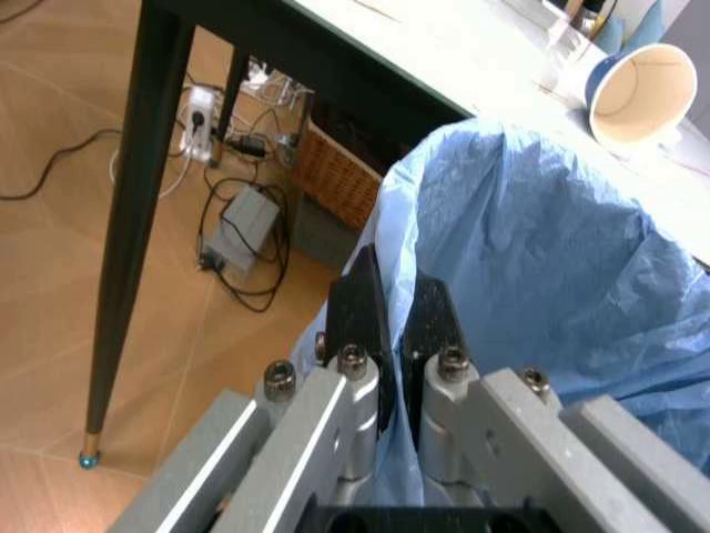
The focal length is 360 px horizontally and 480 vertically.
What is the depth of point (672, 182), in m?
0.461
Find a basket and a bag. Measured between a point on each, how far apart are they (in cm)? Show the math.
Basket: at (332, 179), depth ~ 109.5 cm
Bag: at (534, 254), depth ~ 20.7 cm
Offset in the image plane ~ 26.2 cm
Depth offset = 109.5 - 20.7 = 88.8 cm
Distance = sqrt(offset in the image plane**2 + depth offset**2) = sqrt(26.2**2 + 88.8**2) = 92.6 cm
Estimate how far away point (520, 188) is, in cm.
18.9
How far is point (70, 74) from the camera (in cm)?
113.1
